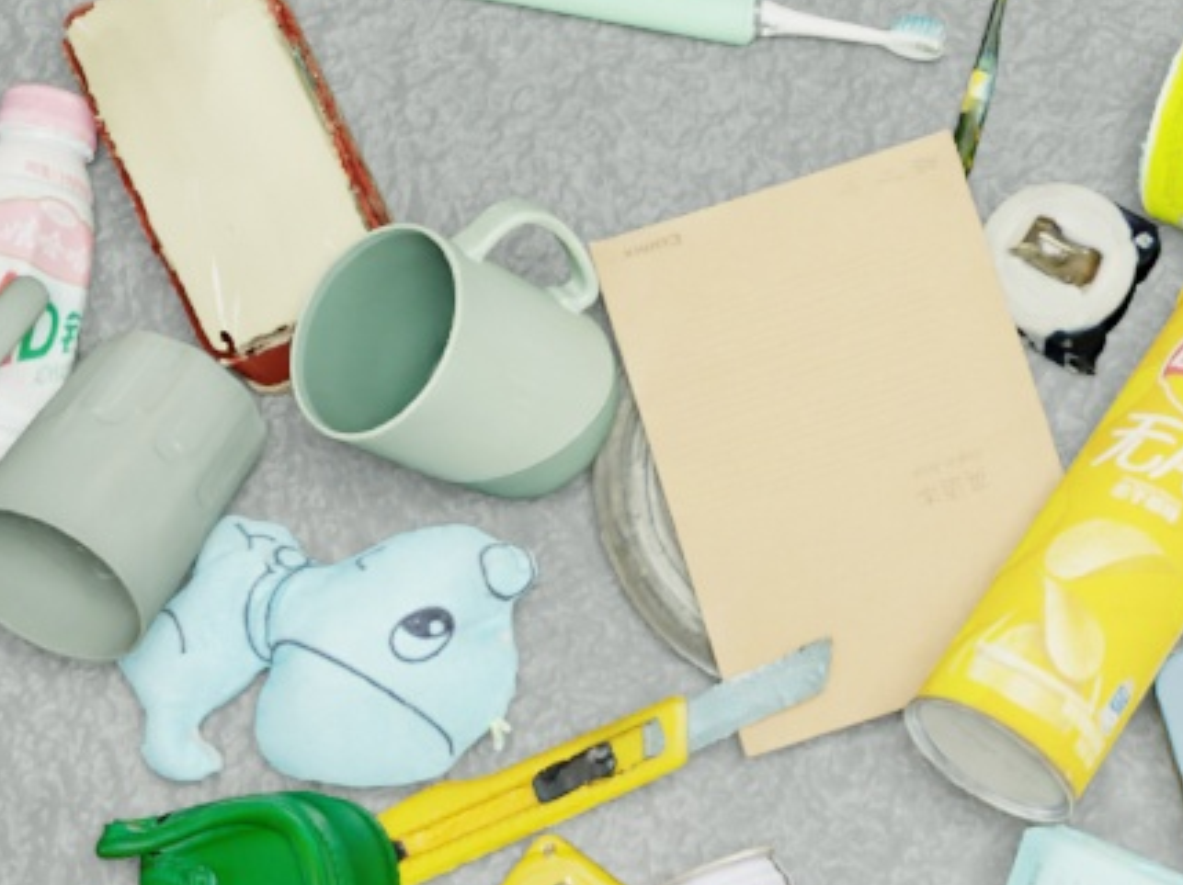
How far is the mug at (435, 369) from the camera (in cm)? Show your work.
Edge pixels: (289, 357), (617, 357)
Actual size ≈ 12.5 cm
Size in pixels = 617 − 289 = 328 px
Focal length ≈ 2530 px
Depth = focal length × actual size / size in pixels = 2530 × 12.5 / 328 = 96.4 cm
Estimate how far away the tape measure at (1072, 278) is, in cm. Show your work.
Edge pixels: (1106, 196), (1025, 342)
Actual size ≈ 6.6 cm
Size in pixels = √((1106 − 1025)² + (342 − 196)²) = 167 px
Depth = focal length × actual size / size in pixels = 2530 × 6.6 / 167 = 100.0 cm
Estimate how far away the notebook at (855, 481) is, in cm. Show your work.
Edge pixels: (729, 200), (895, 715)
Actual size ≈ 20.9 cm
Size in pixels = √((895 − 729)² + (715 − 200)²) = 541 px
Depth = focal length × actual size / size in pixels = 2530 × 20.9 / 541 = 97.7 cm
